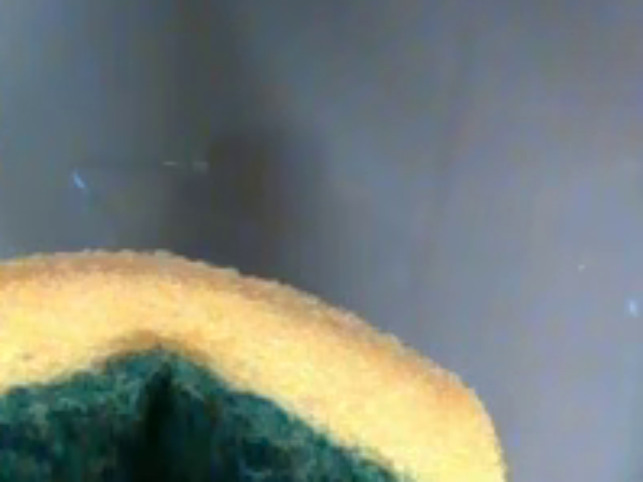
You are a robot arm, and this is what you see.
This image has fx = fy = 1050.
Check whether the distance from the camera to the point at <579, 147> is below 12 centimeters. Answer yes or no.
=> No.
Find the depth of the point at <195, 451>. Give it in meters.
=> 0.075 meters from the camera.
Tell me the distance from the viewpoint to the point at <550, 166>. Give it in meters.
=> Its depth is about 0.196 meters.
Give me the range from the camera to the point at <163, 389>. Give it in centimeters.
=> Roughly 7.5 centimeters.
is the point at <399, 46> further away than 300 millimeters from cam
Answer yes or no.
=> No.
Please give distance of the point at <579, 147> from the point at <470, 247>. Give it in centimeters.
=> About 2.5 centimeters apart.
